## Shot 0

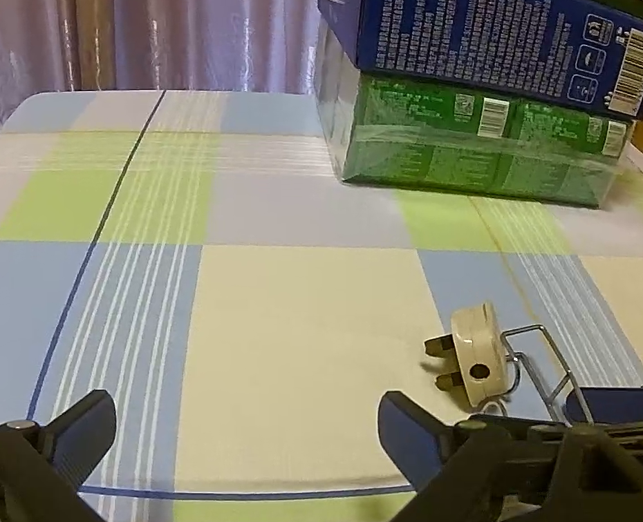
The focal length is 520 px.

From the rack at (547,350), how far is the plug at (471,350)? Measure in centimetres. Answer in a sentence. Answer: As the crow flies, the rack at (547,350) to the plug at (471,350) is 9.4 cm.
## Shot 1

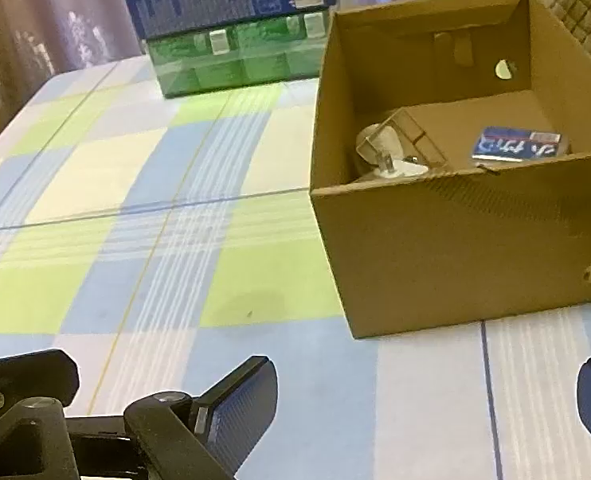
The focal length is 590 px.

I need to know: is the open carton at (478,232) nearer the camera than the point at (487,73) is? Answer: yes
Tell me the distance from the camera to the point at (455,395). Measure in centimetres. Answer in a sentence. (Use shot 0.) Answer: The distance from the camera to the point at (455,395) is 25.8 cm.
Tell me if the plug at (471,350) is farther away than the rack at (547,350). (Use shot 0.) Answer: no
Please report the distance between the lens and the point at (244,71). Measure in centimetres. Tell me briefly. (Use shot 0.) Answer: The point at (244,71) is at a depth of 130.1 cm.
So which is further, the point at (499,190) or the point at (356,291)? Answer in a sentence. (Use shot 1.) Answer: Comparing how far the point at (499,190) and the point at (356,291) are from the camera, the farther is the point at (356,291).
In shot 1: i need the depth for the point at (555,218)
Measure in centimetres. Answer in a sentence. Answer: The estimated depth of the point at (555,218) from the camera is 33.9 cm.
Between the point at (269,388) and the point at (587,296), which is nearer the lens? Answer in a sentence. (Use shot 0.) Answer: Checking the point at (587,296) against the point at (269,388), the one with less depth is the point at (269,388).
